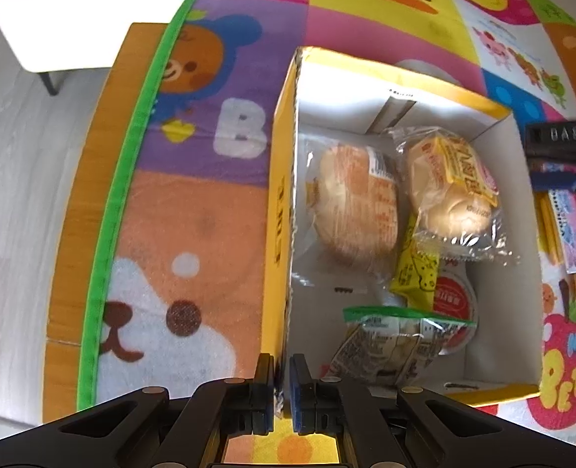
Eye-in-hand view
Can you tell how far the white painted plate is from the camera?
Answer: white painted plate not found
At which pixel can you see the green-edged bag, and how far away, in meters?
Answer: (397, 338), 0.18 m
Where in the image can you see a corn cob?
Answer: not visible
Depth to the surface at (244, 440), please.
Answer: 0.20 m
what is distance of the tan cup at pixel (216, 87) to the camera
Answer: not in this picture
Point to a yellow packet.
Answer: (416, 269)
